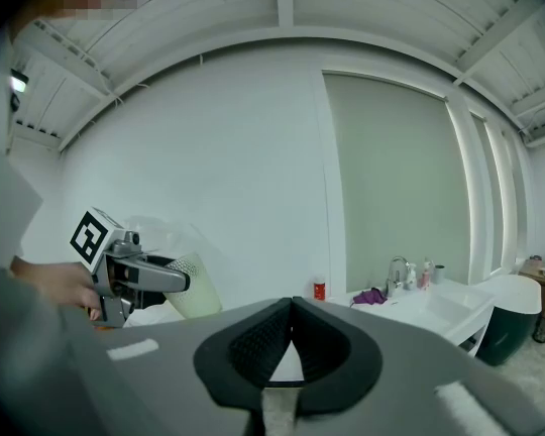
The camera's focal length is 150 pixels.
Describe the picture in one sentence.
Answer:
In a white room with a sink along the wall, a person's hand at the left holds a gripper with a black-and-white marker cube, gripping a pale cup-like object.
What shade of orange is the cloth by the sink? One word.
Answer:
Purple
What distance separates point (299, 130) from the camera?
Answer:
82.5 cm
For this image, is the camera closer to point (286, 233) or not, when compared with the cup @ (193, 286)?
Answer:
No
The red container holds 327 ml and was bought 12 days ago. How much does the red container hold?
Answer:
The red container holds 327 ml.
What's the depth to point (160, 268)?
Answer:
16.2 cm
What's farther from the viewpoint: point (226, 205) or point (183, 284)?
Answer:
Point (226, 205)
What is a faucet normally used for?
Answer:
Controlling the flow of water
